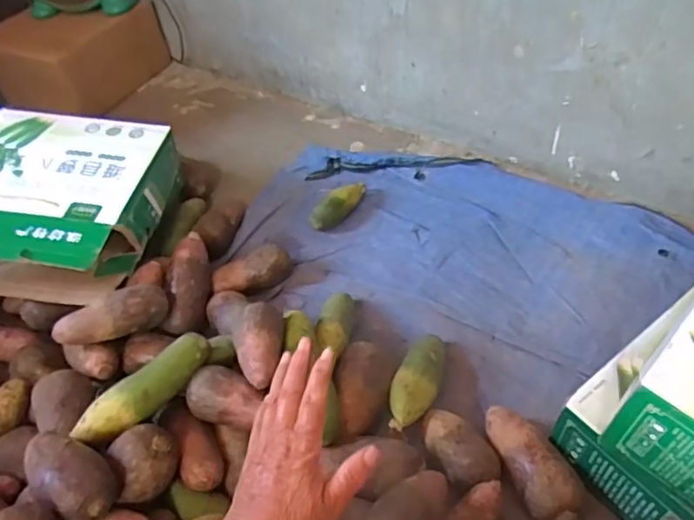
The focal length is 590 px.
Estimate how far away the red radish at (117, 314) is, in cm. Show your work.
Edge pixels: (51, 332), (167, 299)
Real span ≈ 18.9 cm
Apparent span = √((167 - 51)² + (332 - 299)²) = 121 px
Distance from the camera = focal length × real span / apparent span = 590 × 18.9 / 121 = 92.2 cm
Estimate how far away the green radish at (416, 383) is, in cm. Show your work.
Edge pixels: (436, 336), (396, 430)
Real span ≈ 15.3 cm
Apparent span = √((436 - 396)² + (430 - 336)²) = 102 px
Distance from the camera = focal length × real span / apparent span = 590 × 15.3 / 102 = 88.5 cm
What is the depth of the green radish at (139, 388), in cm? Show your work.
Edge pixels: (72, 438), (207, 339)
Real span ≈ 23.1 cm
Apparent span = √((207 - 72)² + (438 - 339)²) = 167 px
Distance from the camera = focal length × real span / apparent span = 590 × 23.1 / 167 = 81.6 cm
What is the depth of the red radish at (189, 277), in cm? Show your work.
Edge pixels: (192, 231), (184, 333)
Real span ≈ 17.6 cm
Apparent span = √((192 - 184)² + (333 - 231)²) = 102 px
Distance from the camera = focal length × real span / apparent span = 590 × 17.6 / 102 = 101.8 cm
